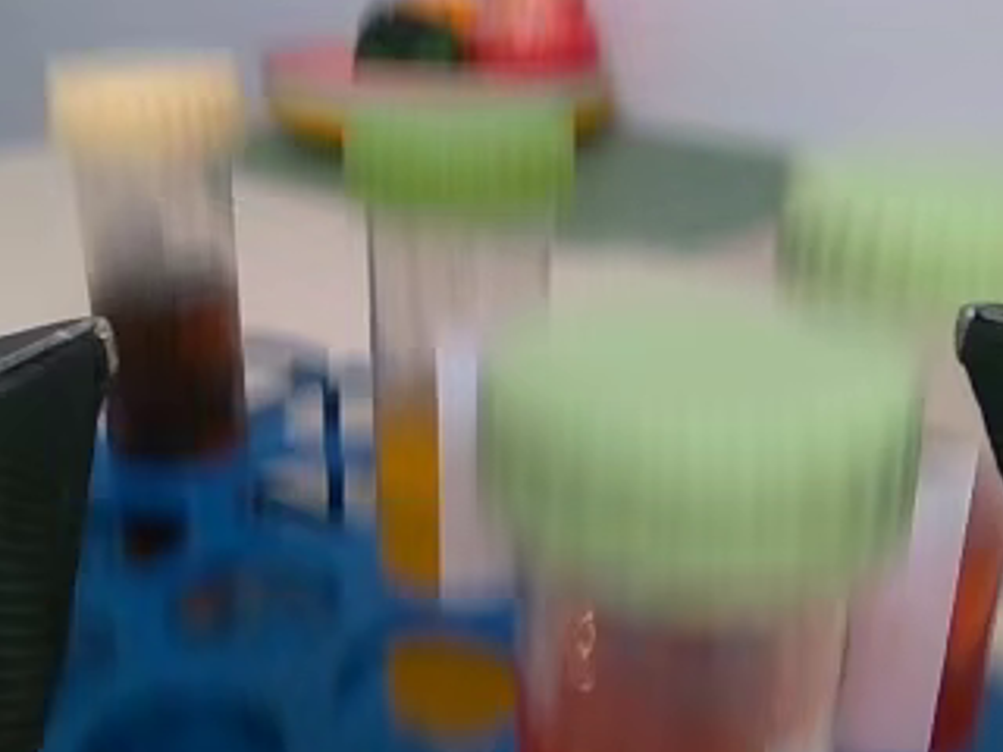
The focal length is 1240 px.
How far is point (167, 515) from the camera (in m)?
0.223
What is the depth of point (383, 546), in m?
0.201
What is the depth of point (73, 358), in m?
0.090
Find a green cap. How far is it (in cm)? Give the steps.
Location: (713, 455)
Opposite edges: (481, 457), (916, 457)
Size in pixels = 916 - 481 = 435 px
True size ≈ 3.1 cm
Depth = focal length * true size / size in pixels = 1240 * 3.1 / 435 = 8.8 cm
